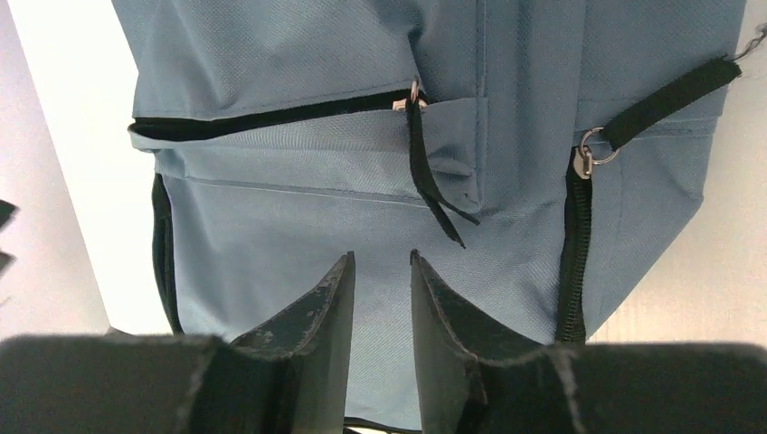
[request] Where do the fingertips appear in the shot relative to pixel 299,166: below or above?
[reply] below
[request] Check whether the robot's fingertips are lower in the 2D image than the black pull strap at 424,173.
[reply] yes
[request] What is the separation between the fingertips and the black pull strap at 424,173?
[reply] roughly 38 millimeters
